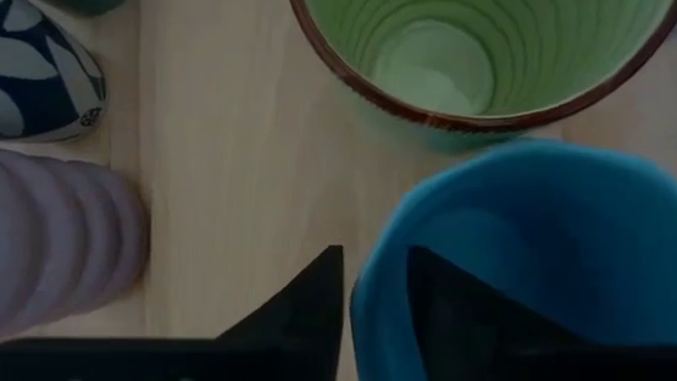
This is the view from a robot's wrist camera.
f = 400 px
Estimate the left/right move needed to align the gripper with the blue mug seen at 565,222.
Something like 5.6cm right.

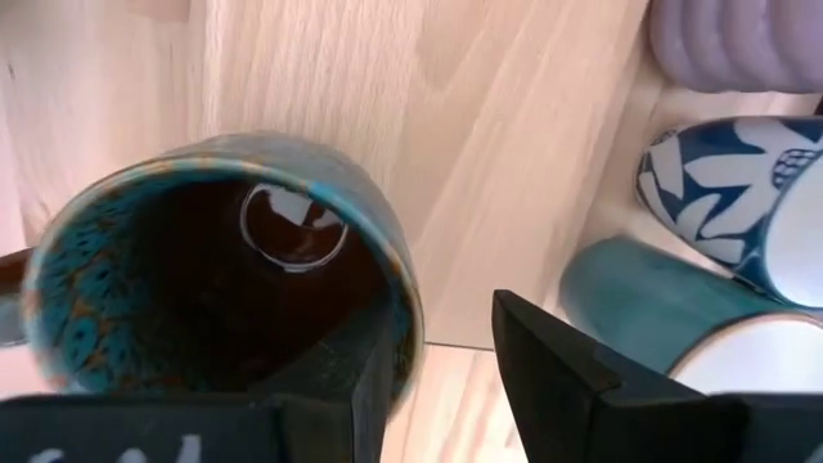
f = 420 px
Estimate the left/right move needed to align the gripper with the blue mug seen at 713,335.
Something like 13.3cm right.

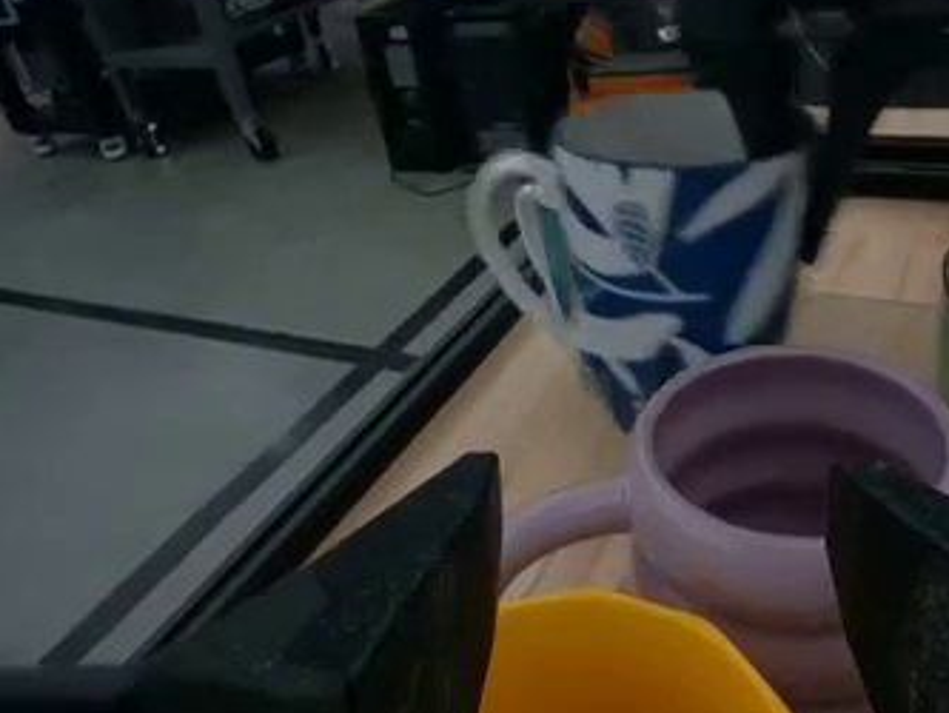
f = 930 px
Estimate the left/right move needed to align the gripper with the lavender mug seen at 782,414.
Something like 4.1cm right.

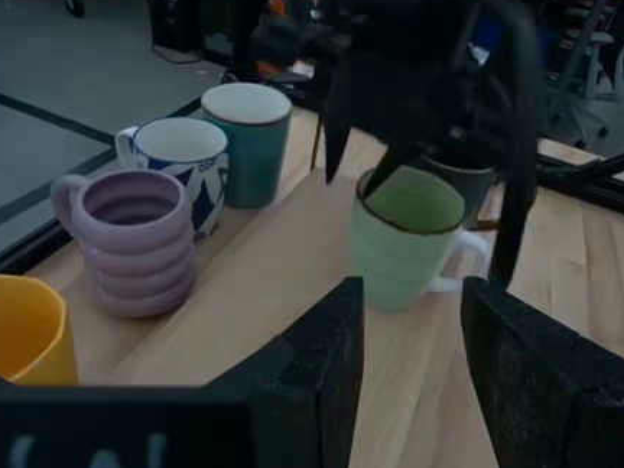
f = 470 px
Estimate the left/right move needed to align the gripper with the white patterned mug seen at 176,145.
Something like 19.5cm left.

